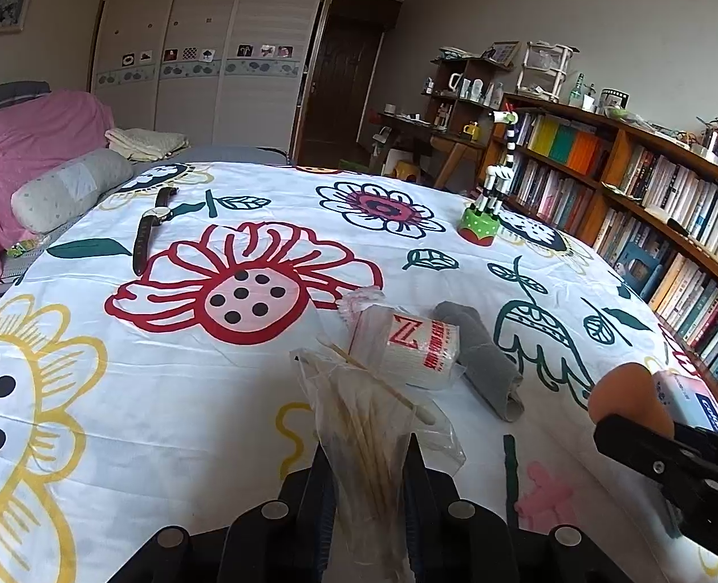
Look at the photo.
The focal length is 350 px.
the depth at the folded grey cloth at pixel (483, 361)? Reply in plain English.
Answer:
The distance from the camera to the folded grey cloth at pixel (483, 361) is 19.5 cm.
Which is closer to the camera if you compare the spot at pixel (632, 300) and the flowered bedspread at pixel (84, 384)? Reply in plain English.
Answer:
From the camera's viewpoint, the closer of the spot at pixel (632, 300) and the flowered bedspread at pixel (84, 384) is the flowered bedspread at pixel (84, 384).
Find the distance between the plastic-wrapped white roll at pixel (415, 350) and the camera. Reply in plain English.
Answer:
From the lens, the plastic-wrapped white roll at pixel (415, 350) is about 17.3 cm away.
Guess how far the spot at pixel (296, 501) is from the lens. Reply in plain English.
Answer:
Looking through the camera, the spot at pixel (296, 501) is about 7.9 cm away.
